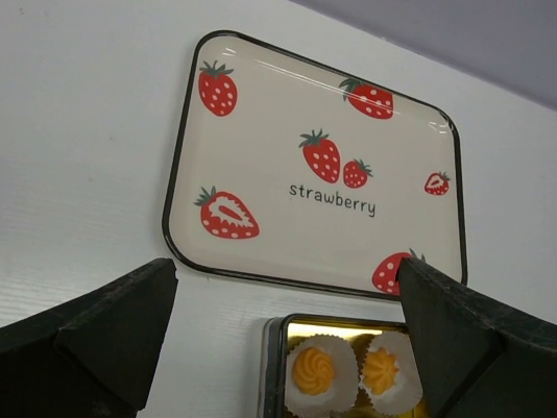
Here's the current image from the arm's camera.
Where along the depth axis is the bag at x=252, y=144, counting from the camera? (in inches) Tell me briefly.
I'd need a view that shows the bag, and this one doesn't.

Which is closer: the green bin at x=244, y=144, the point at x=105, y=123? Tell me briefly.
The camera can't see the green bin from here.

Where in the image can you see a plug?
I don't see a plug.

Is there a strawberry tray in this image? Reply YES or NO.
YES.

